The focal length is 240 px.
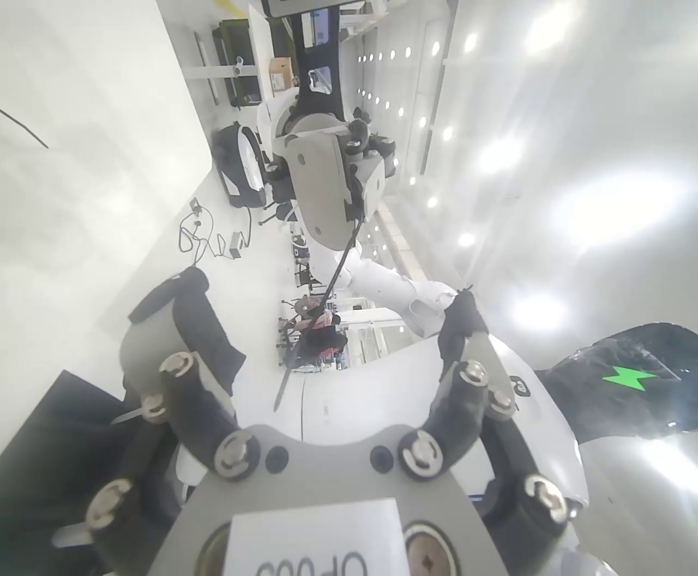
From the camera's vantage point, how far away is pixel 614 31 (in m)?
2.671

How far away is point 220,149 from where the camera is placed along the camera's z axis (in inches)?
84.58

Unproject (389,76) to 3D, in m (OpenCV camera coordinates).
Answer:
(1.292, -5.042, 5.841)

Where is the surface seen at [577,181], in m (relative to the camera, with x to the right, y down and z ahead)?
(3.133, -1.358, 3.150)

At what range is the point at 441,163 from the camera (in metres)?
5.171

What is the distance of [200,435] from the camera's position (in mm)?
67

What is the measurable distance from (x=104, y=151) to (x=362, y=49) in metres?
7.570

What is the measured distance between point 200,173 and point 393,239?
587.8 centimetres

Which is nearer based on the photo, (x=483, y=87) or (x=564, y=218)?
(x=564, y=218)

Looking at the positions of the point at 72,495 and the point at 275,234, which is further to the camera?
the point at 275,234

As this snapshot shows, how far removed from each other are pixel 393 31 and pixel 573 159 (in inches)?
192.20

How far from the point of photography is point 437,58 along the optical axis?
15.886 ft

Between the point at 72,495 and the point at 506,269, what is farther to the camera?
the point at 506,269

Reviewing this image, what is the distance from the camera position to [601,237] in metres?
3.021

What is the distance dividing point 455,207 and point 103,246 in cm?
567.4

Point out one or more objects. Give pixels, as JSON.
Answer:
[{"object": "zip tie", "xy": [284, 383]}]

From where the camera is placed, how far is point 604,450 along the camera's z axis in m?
3.109

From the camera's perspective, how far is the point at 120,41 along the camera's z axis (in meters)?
0.363
